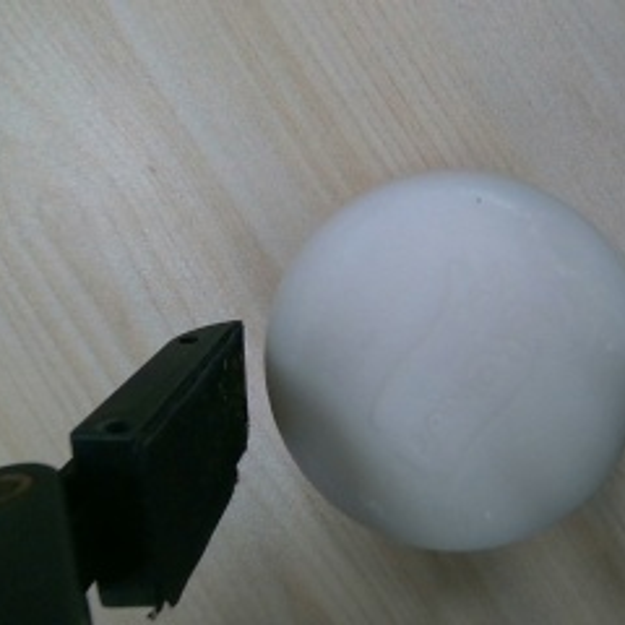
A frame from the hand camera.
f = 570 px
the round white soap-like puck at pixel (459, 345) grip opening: 6 cm
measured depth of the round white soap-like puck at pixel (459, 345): 9 cm
